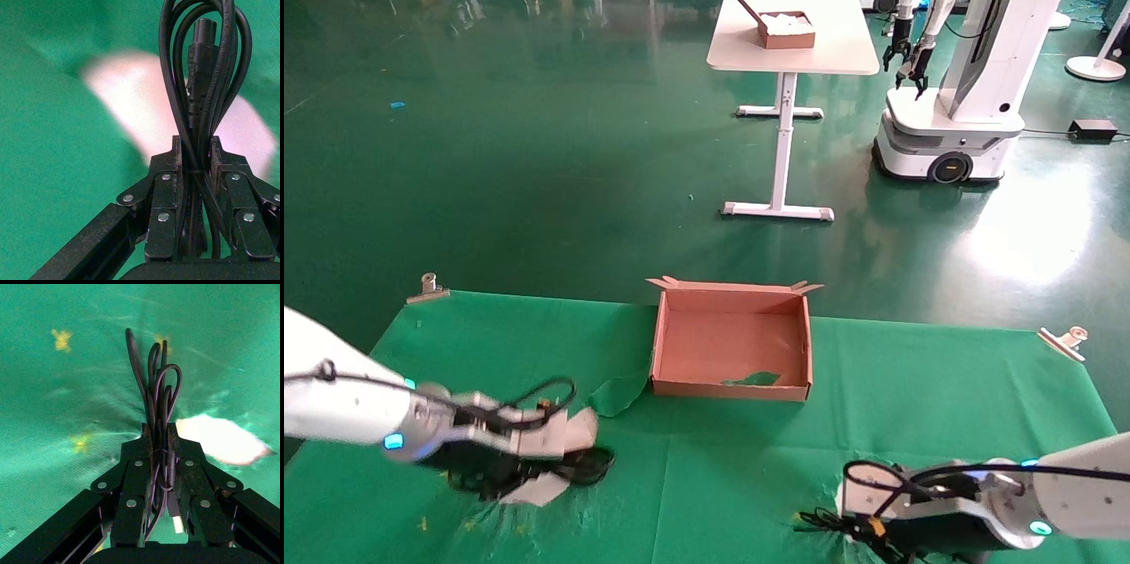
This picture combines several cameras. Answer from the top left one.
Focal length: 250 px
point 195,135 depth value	14.3 cm
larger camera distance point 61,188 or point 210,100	point 61,188
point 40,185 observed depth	23.1 cm
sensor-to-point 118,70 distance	19.8 cm
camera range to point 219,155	13.2 cm
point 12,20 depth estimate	20.5 cm
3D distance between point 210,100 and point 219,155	3.0 cm
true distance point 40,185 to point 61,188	1.8 cm
